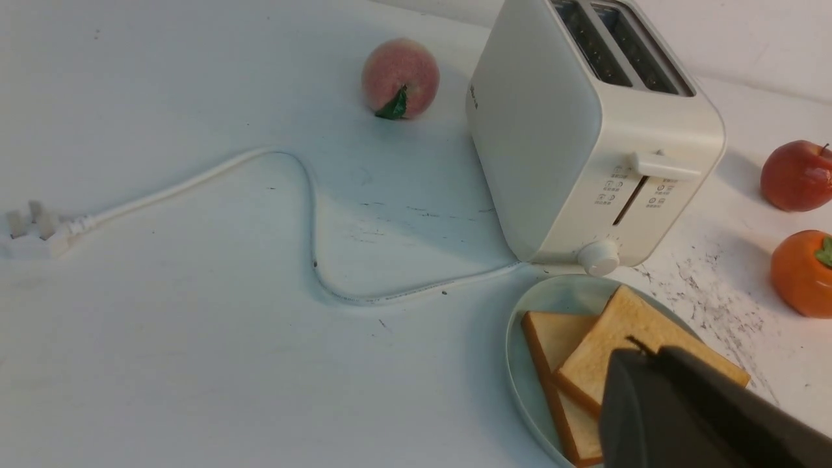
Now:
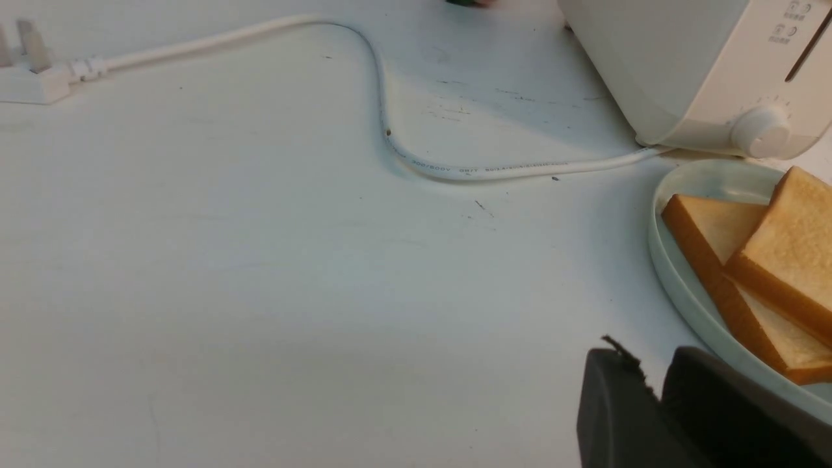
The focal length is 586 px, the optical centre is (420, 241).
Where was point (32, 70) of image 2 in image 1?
[41, 237]
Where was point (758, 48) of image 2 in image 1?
[588, 208]
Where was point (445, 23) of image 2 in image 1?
[372, 141]
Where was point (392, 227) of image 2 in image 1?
[312, 350]
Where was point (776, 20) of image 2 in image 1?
[598, 191]
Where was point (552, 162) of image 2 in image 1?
[444, 277]
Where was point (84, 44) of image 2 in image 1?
[77, 198]
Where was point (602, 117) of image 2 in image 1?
[491, 229]
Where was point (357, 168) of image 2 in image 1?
[289, 297]
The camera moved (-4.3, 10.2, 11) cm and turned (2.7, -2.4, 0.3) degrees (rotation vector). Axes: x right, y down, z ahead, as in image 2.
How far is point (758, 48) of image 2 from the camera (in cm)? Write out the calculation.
Match in image 1: (588, 208)
Lens distortion: small
Without the rotation = (588, 208) rotated by (-2.7, 2.4, -0.3) degrees = (615, 234)
Shift in y = 234 - 48 = 186 px
Pixels from centre = 234 - 241 = -7 px
Depth = (focal length * move down - pixels from centre * move ahead) / shift = (586 * 10.2 - (-7) * 11) / 186 = (5977.2 - (-77)) / 186 = 6054.2 / 186 = 32.5 cm
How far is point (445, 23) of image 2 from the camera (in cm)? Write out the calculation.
Match in image 1: (372, 141)
Lens distortion: small
Without the rotation = (372, 141) rotated by (-2.7, 2.4, -0.3) degrees = (396, 170)
Shift in y = 170 - 23 = 147 px
Pixels from centre = 170 - 241 = -71 px
Depth = (focal length * move down - pixels from centre * move ahead) / shift = (586 * 10.2 - (-71) * 11) / 147 = (5977.2 - (-781)) / 147 = 6758.2 / 147 = 46.0 cm
